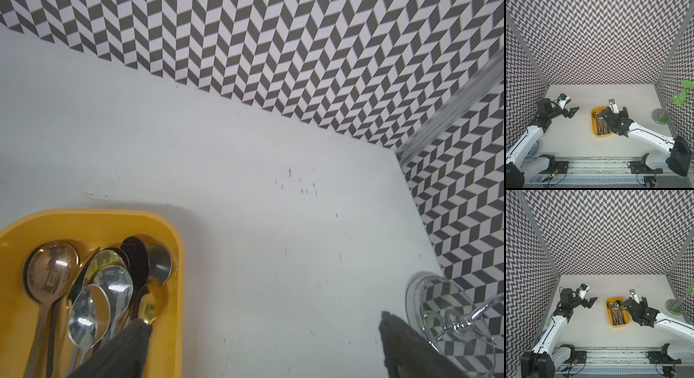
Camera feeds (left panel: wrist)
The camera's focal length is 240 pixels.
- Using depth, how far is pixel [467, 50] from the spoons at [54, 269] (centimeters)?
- About 73.0 centimeters.
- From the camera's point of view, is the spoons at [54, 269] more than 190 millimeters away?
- Yes.
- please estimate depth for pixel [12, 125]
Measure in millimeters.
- About 334 millimeters.
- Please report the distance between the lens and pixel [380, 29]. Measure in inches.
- About 17.0 inches.
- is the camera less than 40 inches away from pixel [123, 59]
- Yes.
